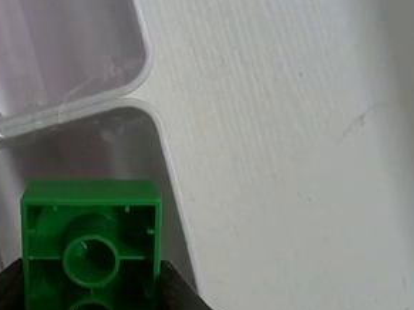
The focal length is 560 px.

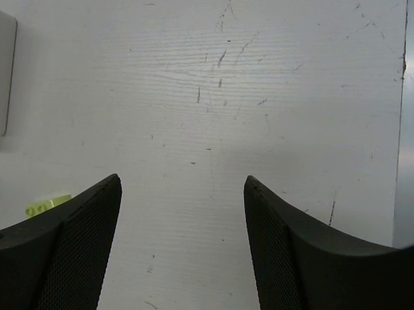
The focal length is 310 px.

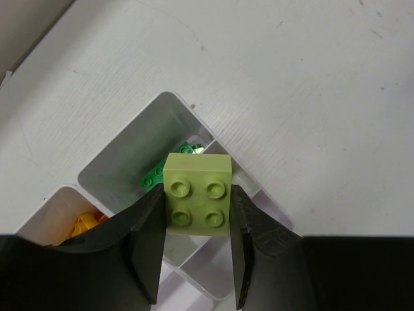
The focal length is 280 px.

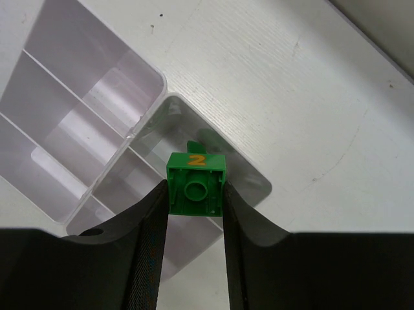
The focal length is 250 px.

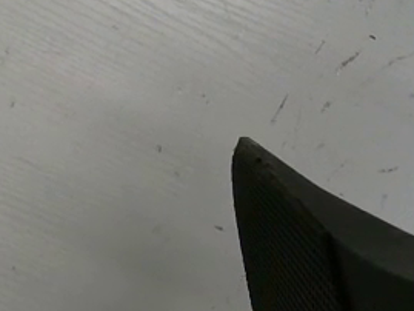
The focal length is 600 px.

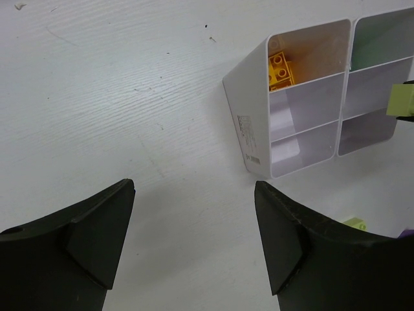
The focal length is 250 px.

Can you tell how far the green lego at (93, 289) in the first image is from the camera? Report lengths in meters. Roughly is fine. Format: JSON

{"result_m": 0.12}

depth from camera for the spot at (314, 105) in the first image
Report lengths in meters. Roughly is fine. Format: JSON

{"result_m": 0.32}

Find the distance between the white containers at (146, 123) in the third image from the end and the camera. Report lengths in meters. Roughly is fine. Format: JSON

{"result_m": 0.17}

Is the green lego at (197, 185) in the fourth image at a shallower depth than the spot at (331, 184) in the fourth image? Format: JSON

{"result": true}

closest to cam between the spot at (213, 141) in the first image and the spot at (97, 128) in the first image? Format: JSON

{"result": "spot at (97, 128) in the first image"}

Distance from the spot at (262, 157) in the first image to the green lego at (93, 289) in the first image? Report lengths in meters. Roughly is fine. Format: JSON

{"result_m": 0.19}

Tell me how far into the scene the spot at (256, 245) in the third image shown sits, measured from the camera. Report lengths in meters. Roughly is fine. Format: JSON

{"result_m": 0.07}

